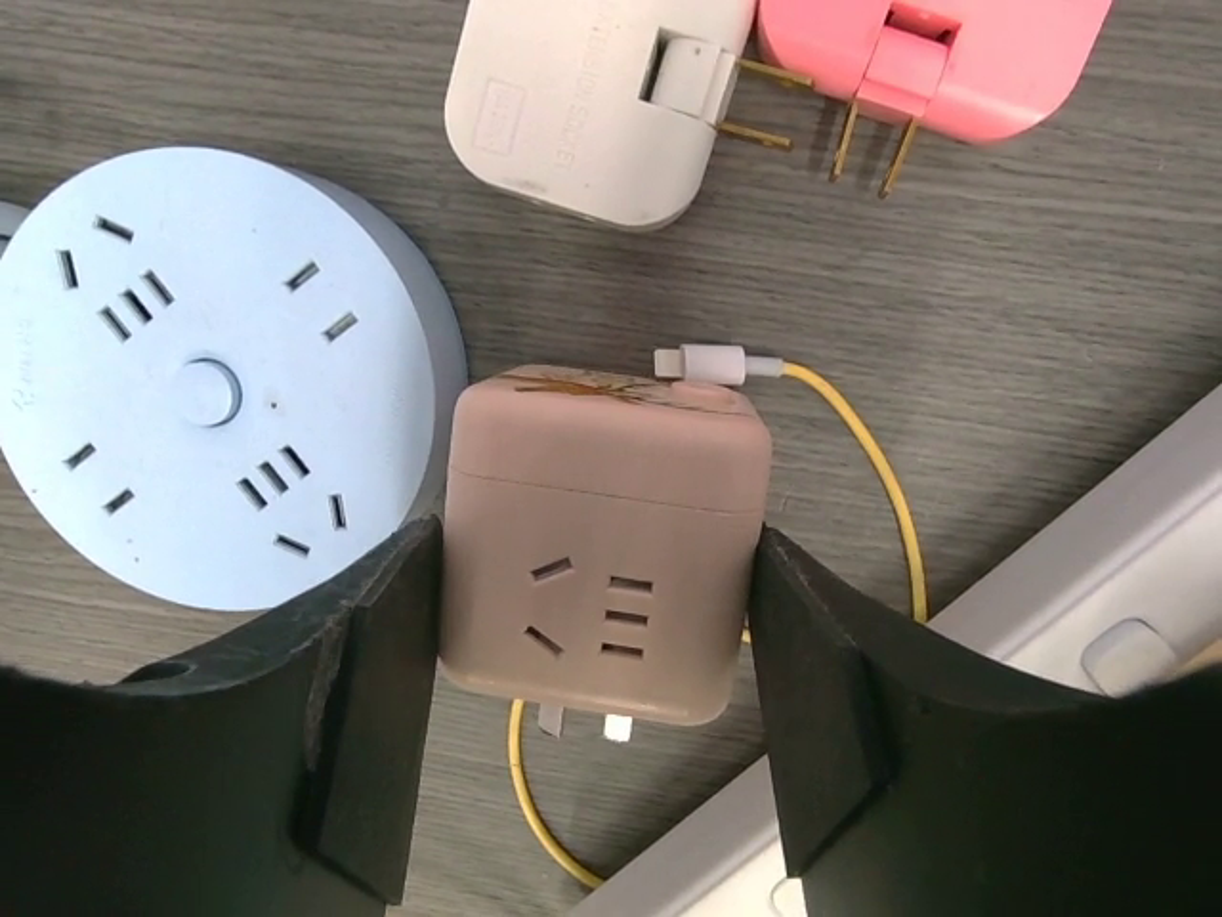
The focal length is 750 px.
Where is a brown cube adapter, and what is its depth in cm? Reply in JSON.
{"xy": [610, 478], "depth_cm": 12.8}
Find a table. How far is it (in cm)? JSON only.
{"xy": [1070, 287], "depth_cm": 16.6}
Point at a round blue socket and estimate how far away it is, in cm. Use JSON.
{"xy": [210, 392], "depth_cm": 15.7}
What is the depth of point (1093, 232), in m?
0.164
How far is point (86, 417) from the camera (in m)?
0.161
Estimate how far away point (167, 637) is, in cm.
20.5
